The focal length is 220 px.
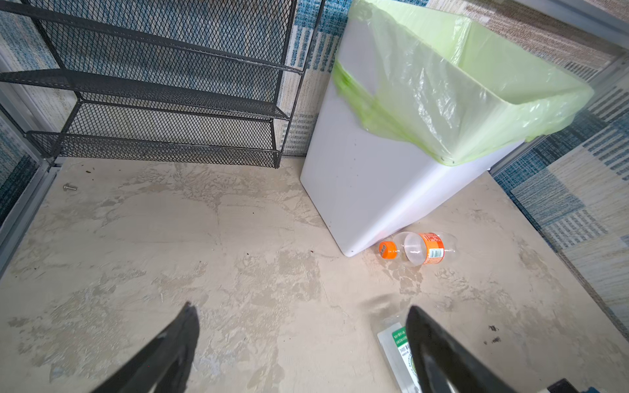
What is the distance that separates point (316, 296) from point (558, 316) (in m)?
0.540

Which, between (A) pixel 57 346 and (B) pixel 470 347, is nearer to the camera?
(A) pixel 57 346

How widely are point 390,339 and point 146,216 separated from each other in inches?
16.67

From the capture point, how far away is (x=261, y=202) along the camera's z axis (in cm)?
44.0

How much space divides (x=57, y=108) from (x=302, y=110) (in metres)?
0.425

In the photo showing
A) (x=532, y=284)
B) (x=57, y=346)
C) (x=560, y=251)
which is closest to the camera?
(x=57, y=346)

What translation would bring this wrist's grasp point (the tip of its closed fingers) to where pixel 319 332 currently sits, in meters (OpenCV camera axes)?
(0.027, 0.151, 0.239)

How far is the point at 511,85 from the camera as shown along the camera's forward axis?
35.3 centimetres

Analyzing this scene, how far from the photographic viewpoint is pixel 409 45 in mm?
212

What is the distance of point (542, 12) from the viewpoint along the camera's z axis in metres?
0.411

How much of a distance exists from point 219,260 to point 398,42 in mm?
362

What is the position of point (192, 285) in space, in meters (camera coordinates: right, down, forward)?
(-0.163, 0.132, 0.326)

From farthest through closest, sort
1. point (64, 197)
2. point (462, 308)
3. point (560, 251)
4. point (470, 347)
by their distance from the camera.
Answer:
point (560, 251) → point (462, 308) → point (470, 347) → point (64, 197)

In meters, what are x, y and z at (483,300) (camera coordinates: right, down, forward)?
(0.365, 0.207, 0.442)

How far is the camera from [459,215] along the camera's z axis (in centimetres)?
57.2

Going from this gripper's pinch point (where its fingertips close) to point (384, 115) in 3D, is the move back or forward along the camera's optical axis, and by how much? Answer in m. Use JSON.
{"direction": "forward", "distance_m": 0.161}

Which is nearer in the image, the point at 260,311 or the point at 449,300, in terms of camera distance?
the point at 260,311

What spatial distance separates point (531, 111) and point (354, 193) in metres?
0.206

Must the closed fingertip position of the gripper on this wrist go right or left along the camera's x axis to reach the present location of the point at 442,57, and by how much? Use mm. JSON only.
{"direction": "right", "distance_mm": 126}

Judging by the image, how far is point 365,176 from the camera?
1.039ft

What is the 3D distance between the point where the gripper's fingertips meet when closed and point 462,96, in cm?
20.9

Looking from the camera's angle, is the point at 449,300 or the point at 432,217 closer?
the point at 449,300

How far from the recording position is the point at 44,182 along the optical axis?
360mm

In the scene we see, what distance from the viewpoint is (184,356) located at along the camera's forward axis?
8.2 centimetres

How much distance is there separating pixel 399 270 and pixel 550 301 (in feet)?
1.225

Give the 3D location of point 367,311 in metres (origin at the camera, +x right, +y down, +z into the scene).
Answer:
(0.109, 0.191, 0.370)

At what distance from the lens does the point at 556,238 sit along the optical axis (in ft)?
2.069
